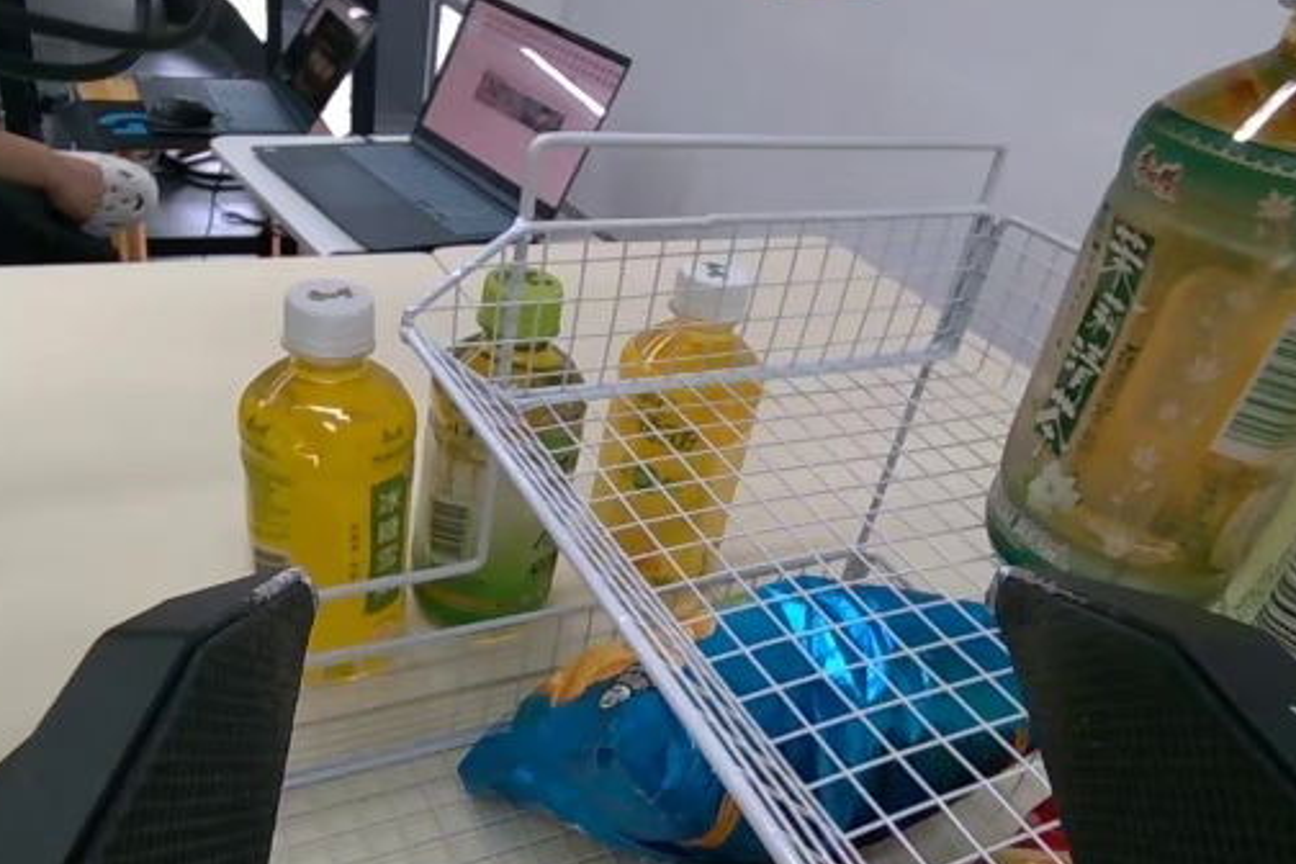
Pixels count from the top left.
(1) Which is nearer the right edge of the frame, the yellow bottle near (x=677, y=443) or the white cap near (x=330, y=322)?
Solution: the yellow bottle
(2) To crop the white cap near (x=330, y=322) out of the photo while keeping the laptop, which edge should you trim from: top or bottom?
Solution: bottom
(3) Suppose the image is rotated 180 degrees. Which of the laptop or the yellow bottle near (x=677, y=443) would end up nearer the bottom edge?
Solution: the laptop
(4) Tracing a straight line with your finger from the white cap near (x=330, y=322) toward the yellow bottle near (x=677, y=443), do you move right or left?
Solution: right
